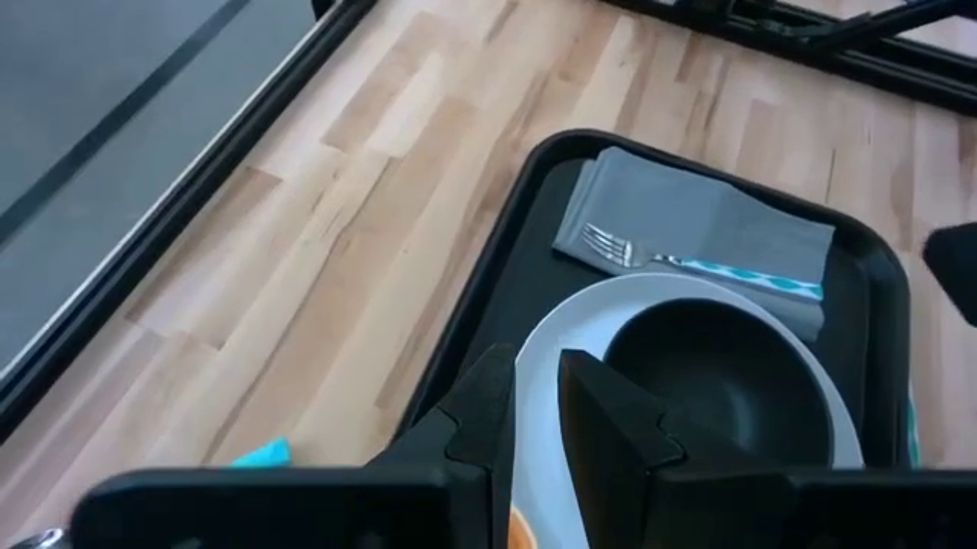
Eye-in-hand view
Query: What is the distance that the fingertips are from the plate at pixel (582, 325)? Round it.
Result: 31 centimetres
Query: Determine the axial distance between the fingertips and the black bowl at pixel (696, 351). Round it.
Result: 24 centimetres
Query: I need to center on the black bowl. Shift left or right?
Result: Right
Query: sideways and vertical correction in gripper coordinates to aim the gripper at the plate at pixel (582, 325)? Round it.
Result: 6 centimetres to the right, then 12 centimetres down
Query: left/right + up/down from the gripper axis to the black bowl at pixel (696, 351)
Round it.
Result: 14 centimetres to the right, then 12 centimetres down
